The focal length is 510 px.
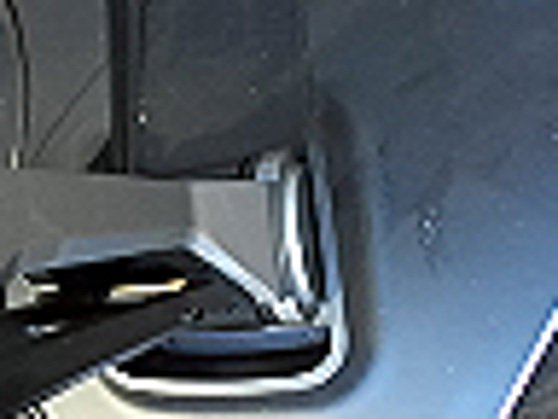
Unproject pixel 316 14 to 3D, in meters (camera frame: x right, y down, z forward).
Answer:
(0.030, -0.158, 0.426)

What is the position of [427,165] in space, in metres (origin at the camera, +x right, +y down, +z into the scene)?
(0.108, -0.032, 0.385)

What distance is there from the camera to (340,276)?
386 mm

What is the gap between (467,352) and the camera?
1.192 ft

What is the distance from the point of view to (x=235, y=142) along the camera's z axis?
45.7 centimetres

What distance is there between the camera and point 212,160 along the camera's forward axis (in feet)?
1.509

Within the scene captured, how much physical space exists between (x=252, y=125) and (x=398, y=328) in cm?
21.2

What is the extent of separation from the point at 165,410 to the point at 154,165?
0.221m

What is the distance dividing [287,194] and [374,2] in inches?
7.22

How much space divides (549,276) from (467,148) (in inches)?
4.06

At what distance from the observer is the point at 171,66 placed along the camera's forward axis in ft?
1.622

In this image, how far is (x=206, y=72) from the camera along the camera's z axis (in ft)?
1.578

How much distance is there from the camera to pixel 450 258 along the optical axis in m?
0.373

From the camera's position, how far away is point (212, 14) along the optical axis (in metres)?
0.494

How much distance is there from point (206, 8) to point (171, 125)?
0.392 feet

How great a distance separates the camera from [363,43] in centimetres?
41.1

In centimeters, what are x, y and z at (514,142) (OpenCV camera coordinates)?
(16.3, -4.6, 37.2)
